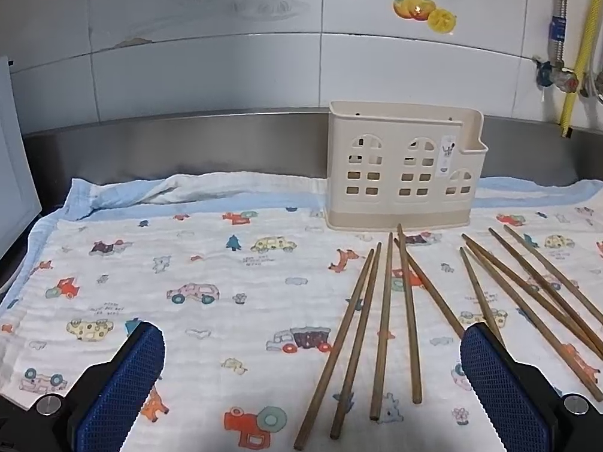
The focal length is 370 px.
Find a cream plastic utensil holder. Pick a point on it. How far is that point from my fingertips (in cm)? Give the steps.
Where the fingertips would meet: at (311, 318), depth: about 13.1 cm
Cream plastic utensil holder: at (406, 165), depth: about 40.2 cm
Forward = object depth - fingertip depth = 40.2 - 13.1 = 27.1 cm
Right of the fingertips: about 10.6 cm
Down from the fingertips: about -9.8 cm
Distance = sqrt(forward^2 + right^2 + down^2) = sqrt(27.1^2 + 10.6^2 + (-9.8)^2) = 30.7 cm
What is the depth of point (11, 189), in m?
0.368
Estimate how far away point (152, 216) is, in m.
0.458
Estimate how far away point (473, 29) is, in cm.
46.4
